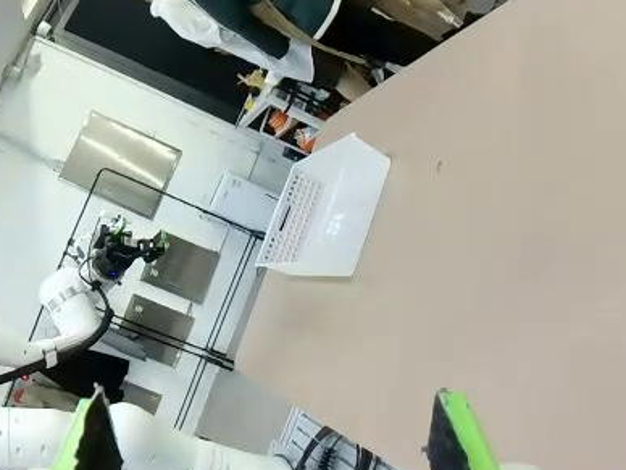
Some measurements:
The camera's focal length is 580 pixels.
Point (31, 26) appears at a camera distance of 3.826 m.
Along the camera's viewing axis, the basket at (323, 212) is 0.984 m out.
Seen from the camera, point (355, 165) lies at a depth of 0.876 m.
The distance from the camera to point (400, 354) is 0.641 m.
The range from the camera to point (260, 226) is 4.306 m.
